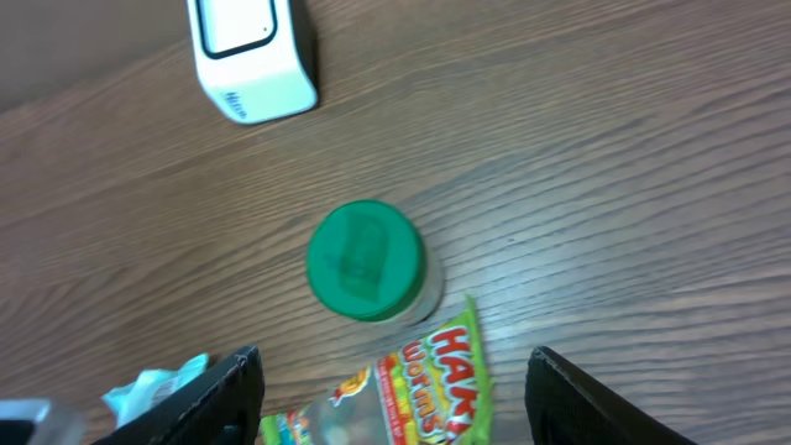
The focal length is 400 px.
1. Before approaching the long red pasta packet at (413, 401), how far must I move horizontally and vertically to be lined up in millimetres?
11 to the right and 108 down
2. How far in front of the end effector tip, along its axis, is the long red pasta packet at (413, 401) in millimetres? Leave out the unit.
85
